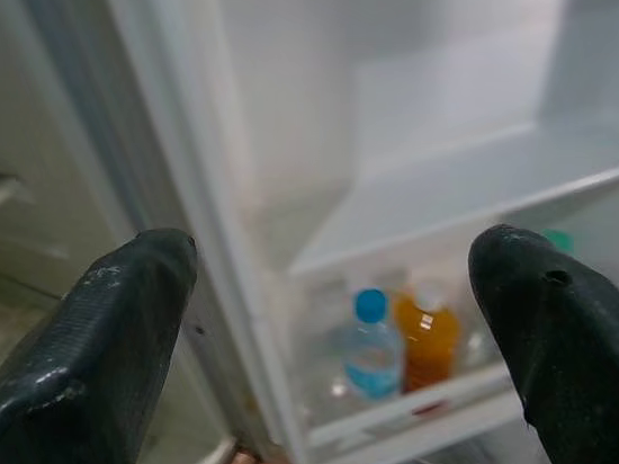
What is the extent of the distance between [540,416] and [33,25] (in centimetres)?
26.9

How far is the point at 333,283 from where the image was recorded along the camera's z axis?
1.377 feet

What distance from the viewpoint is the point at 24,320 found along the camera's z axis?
49.4cm

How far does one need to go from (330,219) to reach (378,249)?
0.04 meters

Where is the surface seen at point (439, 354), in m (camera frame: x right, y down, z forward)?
(0.129, 0.122, 0.459)

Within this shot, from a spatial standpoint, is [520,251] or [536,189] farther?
[536,189]

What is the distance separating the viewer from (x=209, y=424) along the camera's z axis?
582 mm

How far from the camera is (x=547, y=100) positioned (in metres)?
0.37

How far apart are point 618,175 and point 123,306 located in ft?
1.34

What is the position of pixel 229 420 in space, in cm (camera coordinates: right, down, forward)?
(-10.0, 23.3, 56.5)

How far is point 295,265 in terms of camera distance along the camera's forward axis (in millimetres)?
327

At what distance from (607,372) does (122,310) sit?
6.8 cm

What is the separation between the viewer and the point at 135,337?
0.07 metres

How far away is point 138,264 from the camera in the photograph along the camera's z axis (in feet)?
0.25

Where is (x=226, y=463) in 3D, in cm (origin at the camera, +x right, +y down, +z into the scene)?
(-11.0, 30.8, 60.9)

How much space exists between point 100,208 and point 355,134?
0.627 ft

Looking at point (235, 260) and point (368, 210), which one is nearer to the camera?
point (235, 260)

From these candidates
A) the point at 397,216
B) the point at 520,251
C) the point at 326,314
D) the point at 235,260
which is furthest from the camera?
the point at 326,314

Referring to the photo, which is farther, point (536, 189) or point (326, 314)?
point (326, 314)

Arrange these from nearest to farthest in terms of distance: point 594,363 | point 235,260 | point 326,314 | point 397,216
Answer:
point 594,363 < point 235,260 < point 397,216 < point 326,314

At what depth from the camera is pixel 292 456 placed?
1.385 feet

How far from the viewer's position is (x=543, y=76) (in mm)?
360

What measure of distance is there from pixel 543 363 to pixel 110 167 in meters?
0.28
